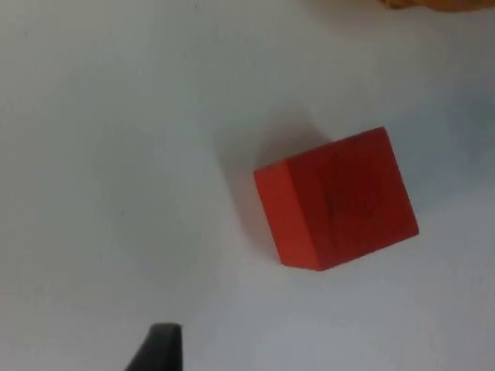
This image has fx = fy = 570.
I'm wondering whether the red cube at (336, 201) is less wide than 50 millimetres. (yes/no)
no
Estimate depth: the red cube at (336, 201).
24 centimetres.
